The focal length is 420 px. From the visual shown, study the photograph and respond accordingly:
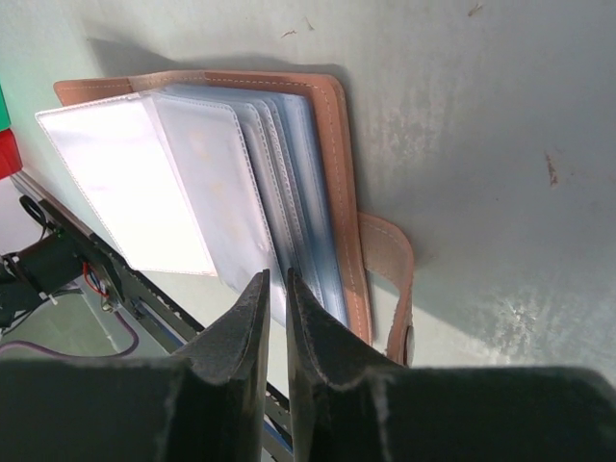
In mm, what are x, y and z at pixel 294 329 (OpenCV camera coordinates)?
(-3, 22, 92)

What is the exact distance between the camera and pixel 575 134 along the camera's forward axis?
0.251ft

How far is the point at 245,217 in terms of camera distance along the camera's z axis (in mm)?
149

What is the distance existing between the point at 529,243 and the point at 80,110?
0.525ft

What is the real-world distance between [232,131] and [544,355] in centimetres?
10.5

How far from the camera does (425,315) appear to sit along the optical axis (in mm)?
131

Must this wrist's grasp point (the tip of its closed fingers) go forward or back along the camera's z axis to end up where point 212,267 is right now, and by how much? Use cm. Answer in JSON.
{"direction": "forward", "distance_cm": 5.6}

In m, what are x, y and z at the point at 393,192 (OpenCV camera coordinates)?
(0.023, -0.010, 0.113)

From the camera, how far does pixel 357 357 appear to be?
0.075 metres

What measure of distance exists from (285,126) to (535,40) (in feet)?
0.211

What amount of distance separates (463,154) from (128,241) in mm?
176

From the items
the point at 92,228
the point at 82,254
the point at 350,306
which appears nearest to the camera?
the point at 350,306

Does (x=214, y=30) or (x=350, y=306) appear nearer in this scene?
(x=214, y=30)

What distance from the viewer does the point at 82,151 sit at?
17.3 cm

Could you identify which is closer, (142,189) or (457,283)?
(457,283)

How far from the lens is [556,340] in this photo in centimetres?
10.3

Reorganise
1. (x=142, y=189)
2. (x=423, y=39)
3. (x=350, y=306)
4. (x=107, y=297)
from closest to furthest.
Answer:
1. (x=423, y=39)
2. (x=350, y=306)
3. (x=142, y=189)
4. (x=107, y=297)

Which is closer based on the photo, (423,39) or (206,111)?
(423,39)

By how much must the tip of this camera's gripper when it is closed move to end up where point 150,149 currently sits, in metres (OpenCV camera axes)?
(-0.053, -0.050, 0.015)

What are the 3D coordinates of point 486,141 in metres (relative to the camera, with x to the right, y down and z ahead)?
(0.037, -0.019, 0.089)

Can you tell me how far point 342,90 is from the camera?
0.105m

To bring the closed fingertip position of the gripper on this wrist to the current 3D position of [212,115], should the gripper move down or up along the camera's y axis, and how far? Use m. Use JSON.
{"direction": "up", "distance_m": 0.053}

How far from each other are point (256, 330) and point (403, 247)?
5.1 cm

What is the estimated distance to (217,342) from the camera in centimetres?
8.2

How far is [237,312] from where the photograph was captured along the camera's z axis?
10.0cm

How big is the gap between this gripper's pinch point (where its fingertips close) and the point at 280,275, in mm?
5

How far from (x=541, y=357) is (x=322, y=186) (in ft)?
0.240
